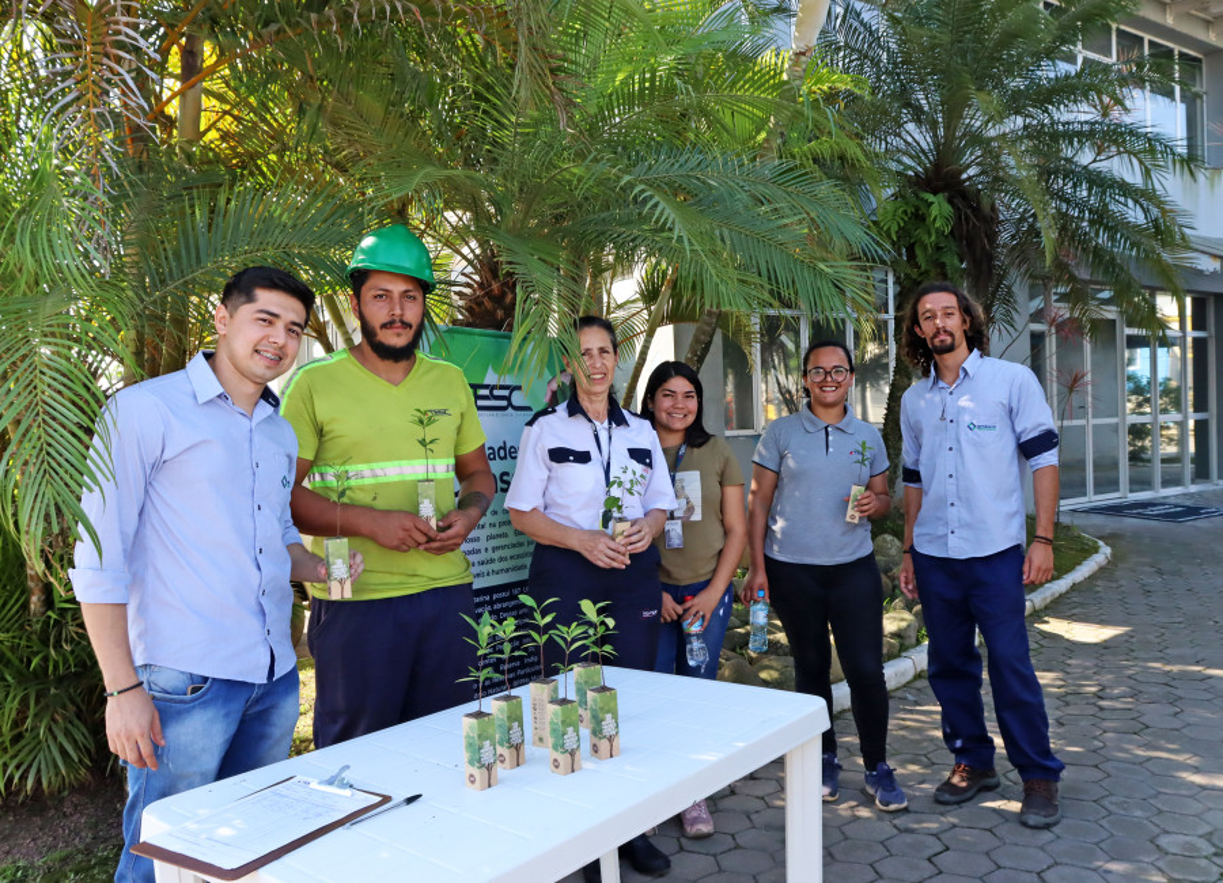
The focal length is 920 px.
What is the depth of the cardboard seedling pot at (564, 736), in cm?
208.0
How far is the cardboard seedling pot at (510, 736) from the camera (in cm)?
211.3
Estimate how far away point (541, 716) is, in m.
2.223
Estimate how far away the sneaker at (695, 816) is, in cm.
376.8
